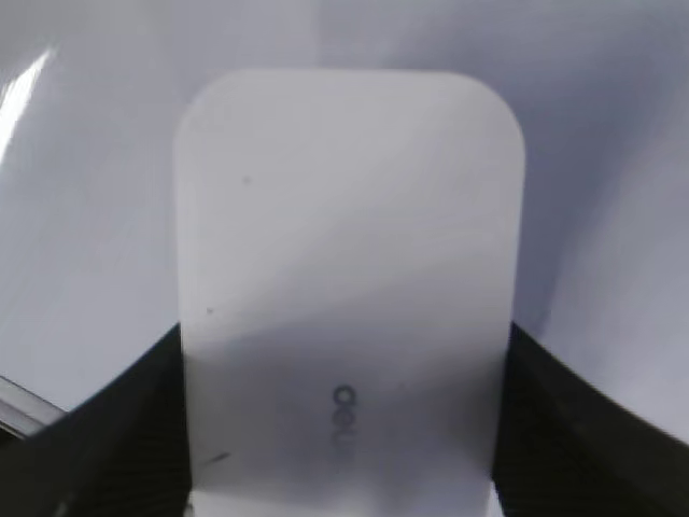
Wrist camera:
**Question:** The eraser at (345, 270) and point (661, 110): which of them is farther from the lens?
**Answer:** point (661, 110)

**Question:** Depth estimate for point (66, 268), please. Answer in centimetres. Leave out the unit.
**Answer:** 19.2

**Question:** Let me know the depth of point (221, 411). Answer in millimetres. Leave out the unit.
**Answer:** 98

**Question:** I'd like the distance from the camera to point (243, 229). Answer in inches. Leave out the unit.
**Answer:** 3.6

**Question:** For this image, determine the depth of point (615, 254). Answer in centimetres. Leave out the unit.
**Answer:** 16.5

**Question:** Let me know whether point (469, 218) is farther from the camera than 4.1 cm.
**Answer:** yes

